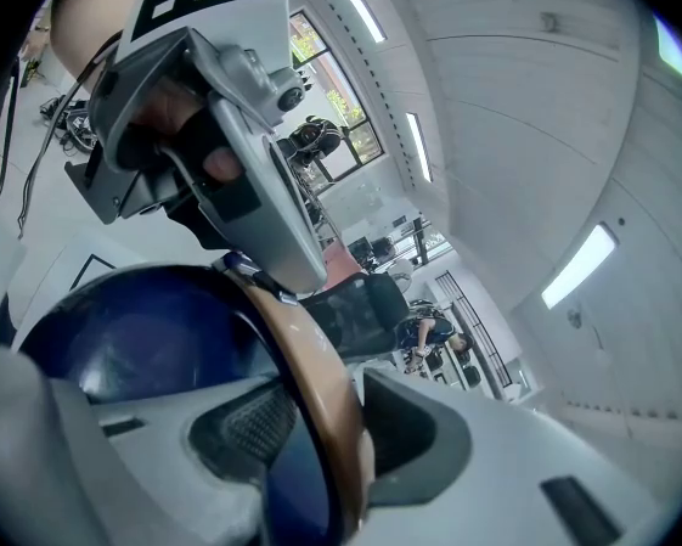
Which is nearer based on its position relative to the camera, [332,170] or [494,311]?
[332,170]

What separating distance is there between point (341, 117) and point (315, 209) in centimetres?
304.7

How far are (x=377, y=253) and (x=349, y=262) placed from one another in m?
3.210

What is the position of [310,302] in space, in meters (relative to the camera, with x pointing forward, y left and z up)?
(1.194, 0.202, -0.194)

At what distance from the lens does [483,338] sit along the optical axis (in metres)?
5.870

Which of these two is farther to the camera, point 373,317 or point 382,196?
point 382,196

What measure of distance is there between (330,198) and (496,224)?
351.8 cm

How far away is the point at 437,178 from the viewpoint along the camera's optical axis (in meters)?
2.834

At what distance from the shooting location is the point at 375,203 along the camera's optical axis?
15.074 ft

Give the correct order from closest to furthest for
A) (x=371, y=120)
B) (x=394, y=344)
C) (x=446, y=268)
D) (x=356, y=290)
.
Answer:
(x=394, y=344) → (x=356, y=290) → (x=371, y=120) → (x=446, y=268)

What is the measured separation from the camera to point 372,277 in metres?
1.109

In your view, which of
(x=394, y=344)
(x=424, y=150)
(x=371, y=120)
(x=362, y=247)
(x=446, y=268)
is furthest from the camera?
(x=446, y=268)

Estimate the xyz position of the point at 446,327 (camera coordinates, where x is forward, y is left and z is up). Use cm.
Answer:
(166.9, -107.3, -54.4)

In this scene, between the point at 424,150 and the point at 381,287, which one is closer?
the point at 381,287

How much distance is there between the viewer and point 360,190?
14.137 feet

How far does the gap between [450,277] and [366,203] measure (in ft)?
15.085

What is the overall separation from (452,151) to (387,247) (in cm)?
341.0

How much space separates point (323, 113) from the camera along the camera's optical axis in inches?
118.46

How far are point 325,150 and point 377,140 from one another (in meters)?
2.298

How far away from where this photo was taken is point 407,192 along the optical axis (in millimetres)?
4484

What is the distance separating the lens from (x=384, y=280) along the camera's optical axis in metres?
1.071

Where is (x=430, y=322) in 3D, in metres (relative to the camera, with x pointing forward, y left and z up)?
(1.659, -0.883, -0.481)

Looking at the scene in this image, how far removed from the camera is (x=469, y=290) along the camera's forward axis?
20.642ft
